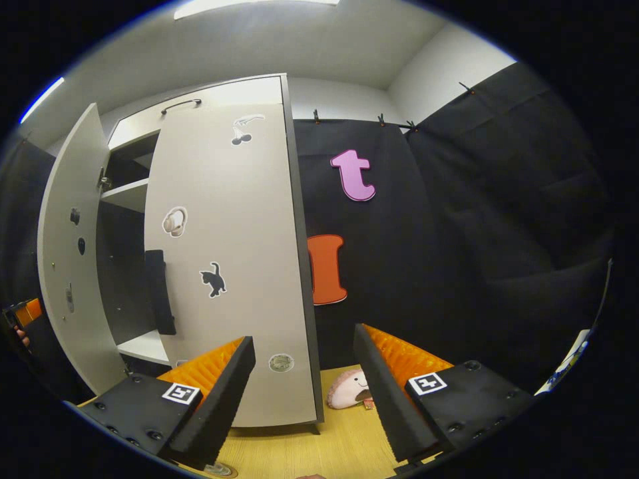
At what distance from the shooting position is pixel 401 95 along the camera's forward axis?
63.45 inches

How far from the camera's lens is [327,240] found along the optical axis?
0.904 meters

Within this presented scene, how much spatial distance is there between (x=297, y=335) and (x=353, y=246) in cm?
62.8

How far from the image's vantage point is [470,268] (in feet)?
2.553

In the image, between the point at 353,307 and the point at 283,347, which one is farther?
the point at 353,307

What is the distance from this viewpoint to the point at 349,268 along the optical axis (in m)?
0.896

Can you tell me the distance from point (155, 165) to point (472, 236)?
1.127 m

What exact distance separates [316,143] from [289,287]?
89.5cm

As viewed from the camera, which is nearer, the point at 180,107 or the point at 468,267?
the point at 180,107

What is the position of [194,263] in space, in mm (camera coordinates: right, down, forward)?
(-209, 45, 313)

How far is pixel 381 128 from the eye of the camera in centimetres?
105.7

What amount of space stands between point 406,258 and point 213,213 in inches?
32.76

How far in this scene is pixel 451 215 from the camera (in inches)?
34.21

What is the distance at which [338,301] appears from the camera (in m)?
0.876

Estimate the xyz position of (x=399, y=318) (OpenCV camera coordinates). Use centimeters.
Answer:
(37.6, 40.5, 87.4)

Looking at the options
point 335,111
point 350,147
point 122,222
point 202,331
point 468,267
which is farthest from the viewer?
point 335,111

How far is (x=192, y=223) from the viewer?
1.053 feet

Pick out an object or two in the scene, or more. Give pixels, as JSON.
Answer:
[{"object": "plush toy", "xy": [348, 389]}, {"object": "table", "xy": [301, 452]}]
